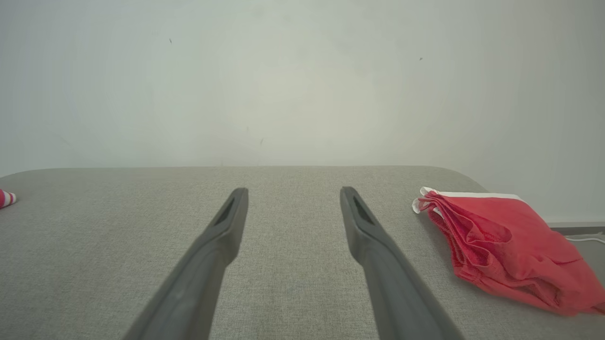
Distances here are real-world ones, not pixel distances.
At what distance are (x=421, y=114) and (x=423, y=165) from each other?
14.2 centimetres

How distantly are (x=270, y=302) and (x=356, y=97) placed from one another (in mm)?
477

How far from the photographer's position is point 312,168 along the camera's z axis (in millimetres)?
464

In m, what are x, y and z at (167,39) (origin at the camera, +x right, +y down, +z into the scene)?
(-0.296, -0.286, 0.506)

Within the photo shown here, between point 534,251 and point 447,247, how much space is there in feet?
0.263

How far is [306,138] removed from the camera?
1.974 feet

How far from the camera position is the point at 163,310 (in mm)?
55

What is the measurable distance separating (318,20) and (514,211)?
0.477m

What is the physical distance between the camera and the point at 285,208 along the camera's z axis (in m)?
0.331

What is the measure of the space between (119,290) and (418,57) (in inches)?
25.31

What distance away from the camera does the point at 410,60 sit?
516 millimetres

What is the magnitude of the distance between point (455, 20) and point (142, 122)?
30.30 inches

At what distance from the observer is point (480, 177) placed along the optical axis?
0.635m

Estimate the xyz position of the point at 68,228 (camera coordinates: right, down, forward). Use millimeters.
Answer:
(-306, 80, 293)

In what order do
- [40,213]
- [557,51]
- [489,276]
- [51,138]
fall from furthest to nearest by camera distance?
[51,138] → [557,51] → [40,213] → [489,276]

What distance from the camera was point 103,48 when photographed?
20.29 inches

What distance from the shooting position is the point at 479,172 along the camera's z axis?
62.9 centimetres

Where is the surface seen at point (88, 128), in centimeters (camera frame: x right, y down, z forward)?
(-56.8, -10.7, 60.1)

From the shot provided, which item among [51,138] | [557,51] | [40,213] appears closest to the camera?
[40,213]

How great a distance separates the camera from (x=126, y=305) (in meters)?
0.210

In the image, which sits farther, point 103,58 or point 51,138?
point 51,138

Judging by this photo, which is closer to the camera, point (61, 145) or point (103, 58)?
point (103, 58)

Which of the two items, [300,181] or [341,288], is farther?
[300,181]
